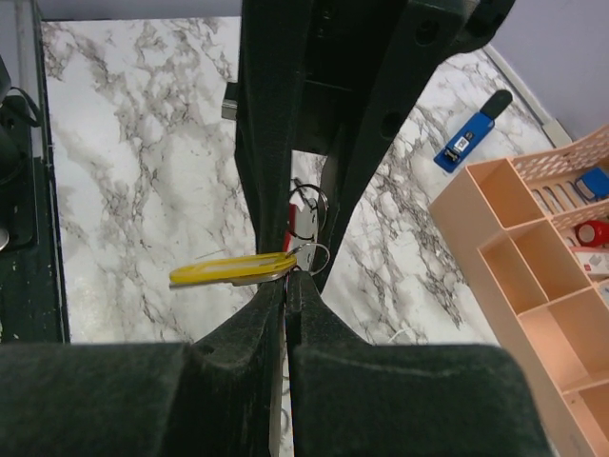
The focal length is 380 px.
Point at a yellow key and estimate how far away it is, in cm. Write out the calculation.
Position in the image: (250, 268)
Endpoints: (171, 279), (295, 264)
Size in the image = √((295 - 171)² + (279 - 264)²) = 125 px
Physical size ≈ 4.6 cm
Depth = focal length · physical size / size in the image = 380 · 4.6 / 125 = 14.0 cm
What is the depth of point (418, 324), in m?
0.405
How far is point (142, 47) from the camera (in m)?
0.518
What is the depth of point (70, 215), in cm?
38.5
